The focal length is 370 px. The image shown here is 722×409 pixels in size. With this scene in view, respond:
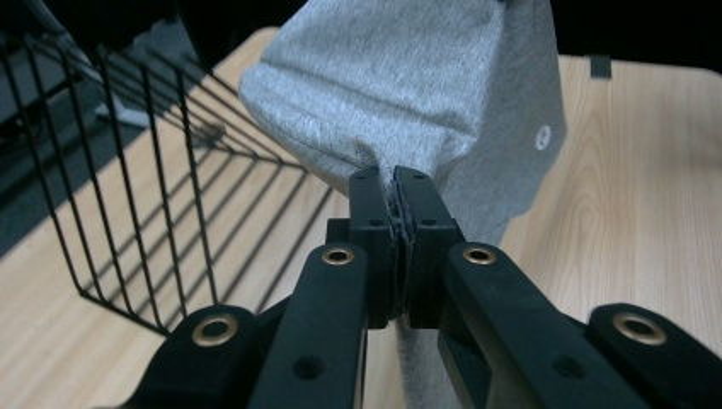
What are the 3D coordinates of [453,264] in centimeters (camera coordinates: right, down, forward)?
(1.9, 1.2, 7.6)

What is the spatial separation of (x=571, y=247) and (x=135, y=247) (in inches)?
14.96

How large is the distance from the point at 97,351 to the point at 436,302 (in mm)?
307

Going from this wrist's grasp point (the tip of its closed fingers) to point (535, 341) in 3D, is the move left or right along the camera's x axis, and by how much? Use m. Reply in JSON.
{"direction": "right", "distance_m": 0.018}

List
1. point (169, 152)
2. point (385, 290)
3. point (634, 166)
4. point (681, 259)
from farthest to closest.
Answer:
point (169, 152), point (634, 166), point (681, 259), point (385, 290)

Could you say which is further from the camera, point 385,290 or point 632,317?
point 385,290

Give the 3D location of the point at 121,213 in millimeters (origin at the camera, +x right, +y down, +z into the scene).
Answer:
(-244, 9, 375)

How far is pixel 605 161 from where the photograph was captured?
339mm

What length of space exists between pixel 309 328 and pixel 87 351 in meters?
0.316

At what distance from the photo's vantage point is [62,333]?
0.297m

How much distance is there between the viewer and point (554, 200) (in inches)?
12.53

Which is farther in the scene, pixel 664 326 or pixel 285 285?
pixel 285 285

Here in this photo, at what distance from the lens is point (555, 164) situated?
0.343 m

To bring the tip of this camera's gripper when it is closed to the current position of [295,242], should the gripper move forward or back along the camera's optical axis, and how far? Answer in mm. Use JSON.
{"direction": "forward", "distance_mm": 211}

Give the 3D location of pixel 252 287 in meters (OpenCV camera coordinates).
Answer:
(-0.088, 0.067, 0.301)

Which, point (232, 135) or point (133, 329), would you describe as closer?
point (133, 329)

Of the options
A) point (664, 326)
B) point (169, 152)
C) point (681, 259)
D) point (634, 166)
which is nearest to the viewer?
point (664, 326)

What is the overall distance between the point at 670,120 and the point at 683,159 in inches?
2.19

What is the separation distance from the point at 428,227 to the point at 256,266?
254 millimetres

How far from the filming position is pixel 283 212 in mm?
346

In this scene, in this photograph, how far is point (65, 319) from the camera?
0.304m

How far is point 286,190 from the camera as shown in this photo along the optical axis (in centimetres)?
36.3

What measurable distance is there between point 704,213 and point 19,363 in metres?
0.550

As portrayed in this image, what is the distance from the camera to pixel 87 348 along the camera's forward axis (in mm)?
285

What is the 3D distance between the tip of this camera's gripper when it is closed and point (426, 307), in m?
0.032

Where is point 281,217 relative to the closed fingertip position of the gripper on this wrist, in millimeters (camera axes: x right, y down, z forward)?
(-83, 10, 231)

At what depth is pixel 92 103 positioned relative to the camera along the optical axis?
1734 mm
